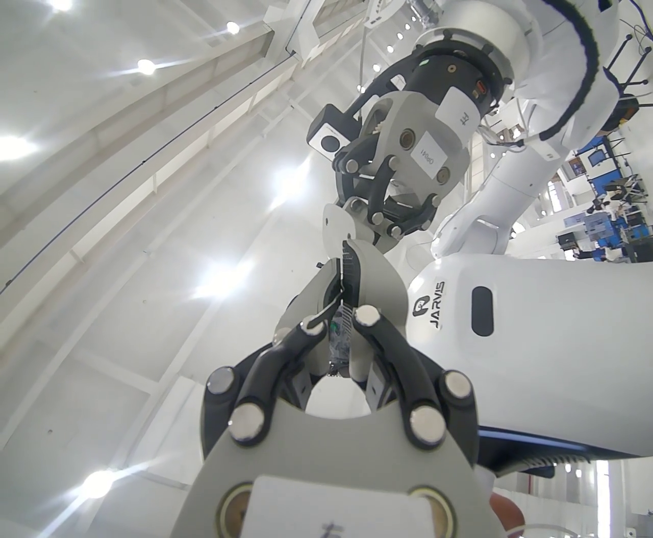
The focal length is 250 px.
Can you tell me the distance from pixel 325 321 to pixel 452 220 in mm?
501

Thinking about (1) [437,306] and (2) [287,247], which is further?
(2) [287,247]

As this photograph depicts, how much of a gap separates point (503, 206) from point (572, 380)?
31.8cm

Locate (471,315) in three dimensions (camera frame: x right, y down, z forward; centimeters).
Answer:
(16.7, 7.1, 30.2)

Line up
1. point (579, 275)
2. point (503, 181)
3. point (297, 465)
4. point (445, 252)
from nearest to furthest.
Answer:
point (297, 465)
point (579, 275)
point (503, 181)
point (445, 252)

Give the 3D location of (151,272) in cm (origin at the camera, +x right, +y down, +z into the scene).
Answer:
(-312.8, 23.2, 393.6)

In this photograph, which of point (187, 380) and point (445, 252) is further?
point (187, 380)

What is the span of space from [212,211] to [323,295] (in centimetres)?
482.4

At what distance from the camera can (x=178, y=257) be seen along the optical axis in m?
4.092

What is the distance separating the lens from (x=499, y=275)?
0.327 metres

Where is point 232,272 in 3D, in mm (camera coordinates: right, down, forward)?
(-1869, 249, 4358)

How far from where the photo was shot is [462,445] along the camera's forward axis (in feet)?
0.189

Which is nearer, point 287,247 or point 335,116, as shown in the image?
point 335,116

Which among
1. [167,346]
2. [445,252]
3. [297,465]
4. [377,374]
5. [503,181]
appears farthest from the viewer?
[167,346]

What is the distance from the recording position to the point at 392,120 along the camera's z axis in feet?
0.453

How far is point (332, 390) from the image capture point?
13.300ft

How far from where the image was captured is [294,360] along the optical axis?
8.0 cm

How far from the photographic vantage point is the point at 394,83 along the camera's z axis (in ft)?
0.660

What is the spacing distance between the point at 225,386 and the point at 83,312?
525.4 cm

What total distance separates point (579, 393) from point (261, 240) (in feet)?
15.186

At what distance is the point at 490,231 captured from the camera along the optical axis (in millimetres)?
464

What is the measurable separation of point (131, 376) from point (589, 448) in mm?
5304

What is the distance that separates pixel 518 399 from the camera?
0.785 feet
